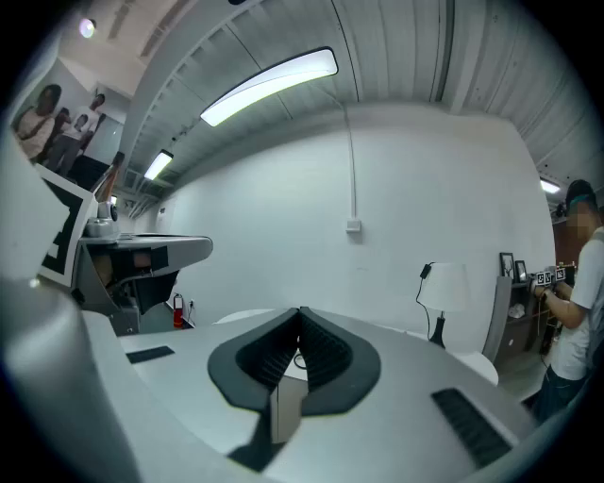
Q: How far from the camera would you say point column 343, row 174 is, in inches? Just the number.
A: 37.6
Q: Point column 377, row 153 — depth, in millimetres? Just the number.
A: 876
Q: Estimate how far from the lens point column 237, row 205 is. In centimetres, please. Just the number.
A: 132.8
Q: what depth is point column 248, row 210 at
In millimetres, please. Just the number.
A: 1249
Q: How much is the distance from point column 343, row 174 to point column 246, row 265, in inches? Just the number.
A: 41.5
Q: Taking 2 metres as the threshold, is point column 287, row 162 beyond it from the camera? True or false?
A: False
